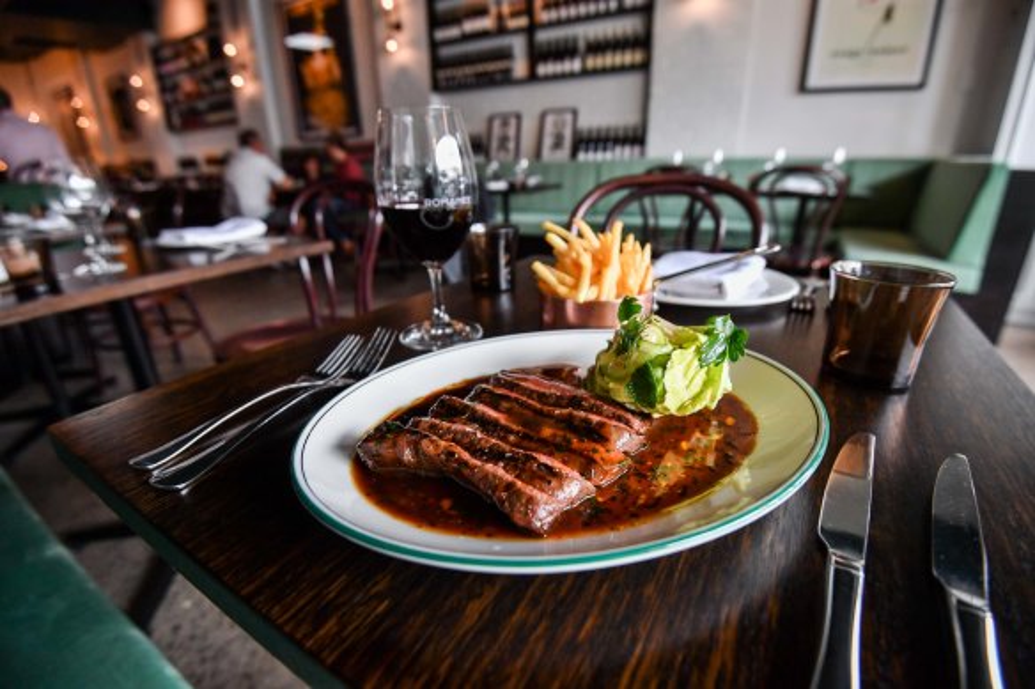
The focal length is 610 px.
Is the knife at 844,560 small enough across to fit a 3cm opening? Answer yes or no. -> Yes
